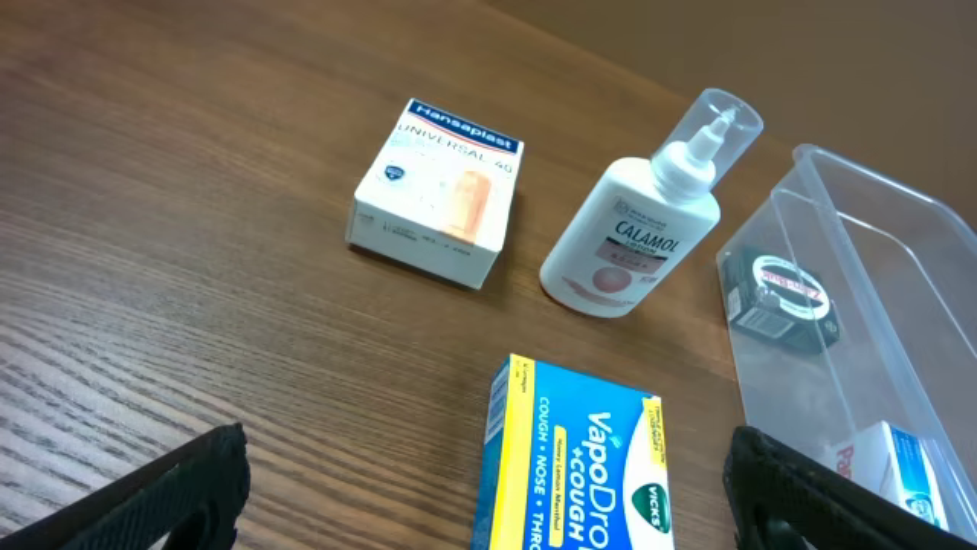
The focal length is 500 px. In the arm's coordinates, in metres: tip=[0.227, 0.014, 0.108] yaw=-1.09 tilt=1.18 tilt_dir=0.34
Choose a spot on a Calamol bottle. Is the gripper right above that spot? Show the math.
Calamol bottle: at (646, 216)
Going straight down, the gripper lands: below the picture
Error right in the picture ≈ 0.094 m
Error up in the picture ≈ 0.141 m
Picture right, in the arm's axes = (cos(yaw), sin(yaw)) = (cos(-1.09), sin(-1.09)) = (0.462, -0.887)
Picture up, in the arm's axes = (-sin(yaw), cos(yaw)) = (0.887, 0.462)
Move = error right × picture right + error up × picture up = 0.094 × (0.462, -0.887) + 0.141 × (0.887, 0.462) = (0.168, -0.018) m
New position = tip + move = (0.227, 0.014) + (0.168, -0.018) = (0.395, -0.004) m
Length of the move = √(0.168² + (-0.018)²) = 0.169 m
Lined up (within 0.02 m)? 0.169 ≥ 0.02, so no
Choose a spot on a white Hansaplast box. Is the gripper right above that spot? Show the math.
White Hansaplast box: at (432, 199)
Going straight down, the gripper lands: below the picture
Error right in the picture ≈ -0.002 m
Error up in the picture ≈ 0.165 m
Picture right, in the arm's axes = (cos(yaw), sin(yaw)) = (cos(-1.09), sin(-1.09)) = (0.462, -0.887)
Picture up, in the arm's axes = (-sin(yaw), cos(yaw)) = (0.887, 0.462)
Move = error right × picture right + error up × picture up = -0.002 × (0.462, -0.887) + 0.165 × (0.887, 0.462) = (0.145, 0.078) m
New position = tip + move = (0.227, 0.014) + (0.145, 0.078) = (0.372, 0.092) m
Length of the move = √(0.145² + 0.078²) = 0.165 m
Lined up (within 0.02 m)? 0.165 ≥ 0.02, so no
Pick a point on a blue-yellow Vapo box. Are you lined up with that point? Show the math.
Blue-yellow Vapo box: at (574, 468)
Going straight down, the gripper lands: below the picture
Error right in the picture ≈ 0.070 m
Error up in the picture ≈ 0.035 m
Picture right, in the arm's axes = (cos(yaw), sin(yaw)) = (cos(-1.09), sin(-1.09)) = (0.462, -0.887)
Picture up, in the arm's axes = (-sin(yaw), cos(yaw)) = (0.887, 0.462)
Move = error right × picture right + error up × picture up = 0.070 × (0.462, -0.887) + 0.035 × (0.887, 0.462) = (0.063, -0.046) m
New position = tip + move = (0.227, 0.014) + (0.063, -0.046) = (0.290, -0.032) m
Length of the move = √(0.063² + (-0.046)²) = 0.078 m
Lined up (within 0.02 m)? 0.078 ≥ 0.02, so no
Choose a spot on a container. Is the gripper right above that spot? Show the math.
Container: at (870, 242)
Going straight down, the gripper lands: below the picture
Error right in the picture ≈ 0.312 m
Error up in the picture ≈ 0.213 m
Picture right, in the arm's axes = (cos(yaw), sin(yaw)) = (cos(-1.09), sin(-1.09)) = (0.462, -0.887)
Picture up, in the arm's axes = (-sin(yaw), cos(yaw)) = (0.887, 0.462)
Move = error right × picture right + error up × picture up = 0.312 × (0.462, -0.887) + 0.213 × (0.887, 0.462) = (0.333, -0.178) m
New position = tip + move = (0.227, 0.014) + (0.333, -0.178) = (0.560, -0.164) m
Length of the move = √(0.333² + (-0.178)²) = 0.378 m
Lined up (within 0.02 m)? 0.378 ≥ 0.02, so no
